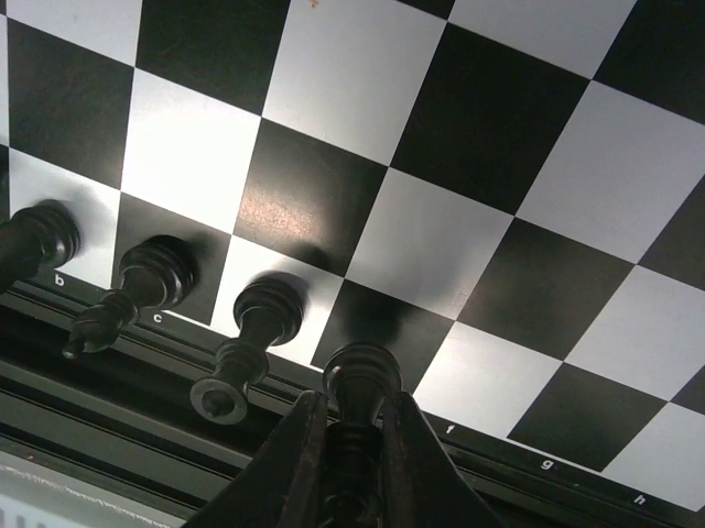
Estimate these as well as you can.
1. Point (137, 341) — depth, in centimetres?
~16.4 centimetres
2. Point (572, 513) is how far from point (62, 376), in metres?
~0.214 metres
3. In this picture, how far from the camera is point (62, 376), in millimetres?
~174 millimetres
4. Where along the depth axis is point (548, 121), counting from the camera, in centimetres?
~9.1 centimetres
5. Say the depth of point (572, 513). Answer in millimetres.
~171 millimetres
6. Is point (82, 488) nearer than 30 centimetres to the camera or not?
Yes
